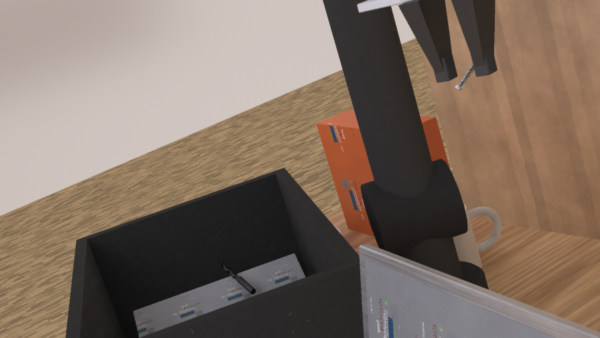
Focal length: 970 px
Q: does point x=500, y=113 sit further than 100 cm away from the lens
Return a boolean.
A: true
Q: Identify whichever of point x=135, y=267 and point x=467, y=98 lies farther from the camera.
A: point x=467, y=98
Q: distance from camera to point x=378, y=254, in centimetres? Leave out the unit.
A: 67.5
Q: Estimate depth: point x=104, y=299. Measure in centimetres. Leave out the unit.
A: 108.7
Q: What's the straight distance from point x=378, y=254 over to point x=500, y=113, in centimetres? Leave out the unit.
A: 86.4
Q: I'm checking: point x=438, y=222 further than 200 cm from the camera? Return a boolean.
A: false
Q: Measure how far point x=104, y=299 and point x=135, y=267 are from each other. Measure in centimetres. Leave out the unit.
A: 6.8
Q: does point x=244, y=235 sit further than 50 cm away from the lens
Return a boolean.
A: true
